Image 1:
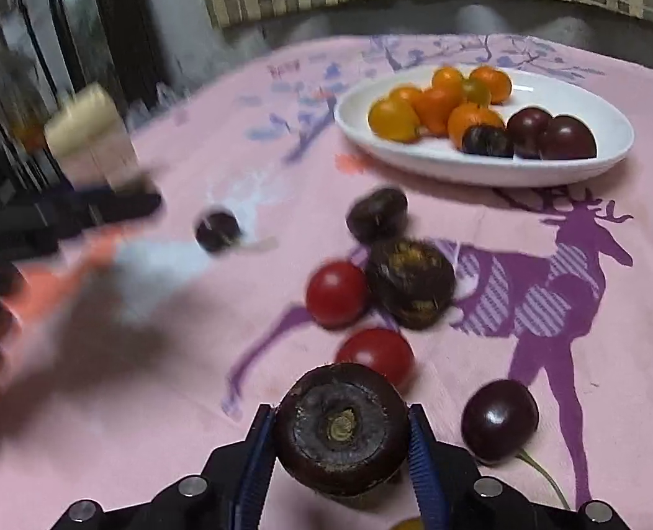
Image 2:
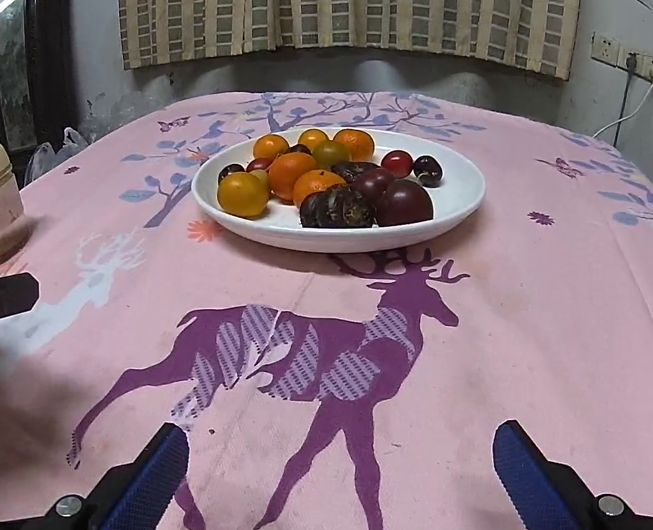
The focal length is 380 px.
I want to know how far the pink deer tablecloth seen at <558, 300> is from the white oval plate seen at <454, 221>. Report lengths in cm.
approximately 9 cm
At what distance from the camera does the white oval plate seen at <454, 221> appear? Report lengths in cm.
approximately 25 cm
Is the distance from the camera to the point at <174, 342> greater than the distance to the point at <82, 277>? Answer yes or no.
no
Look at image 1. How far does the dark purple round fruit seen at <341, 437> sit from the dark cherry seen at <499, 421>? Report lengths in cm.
approximately 6 cm
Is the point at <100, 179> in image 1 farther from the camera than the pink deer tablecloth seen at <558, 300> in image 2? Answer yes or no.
yes
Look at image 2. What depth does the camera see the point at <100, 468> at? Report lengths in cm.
approximately 14 cm
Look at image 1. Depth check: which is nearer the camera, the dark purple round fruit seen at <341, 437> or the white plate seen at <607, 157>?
the dark purple round fruit
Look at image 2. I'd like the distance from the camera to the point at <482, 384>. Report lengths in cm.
approximately 17 cm
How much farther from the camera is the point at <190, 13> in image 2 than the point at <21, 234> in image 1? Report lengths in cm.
88 cm
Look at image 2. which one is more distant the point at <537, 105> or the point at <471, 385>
the point at <537, 105>
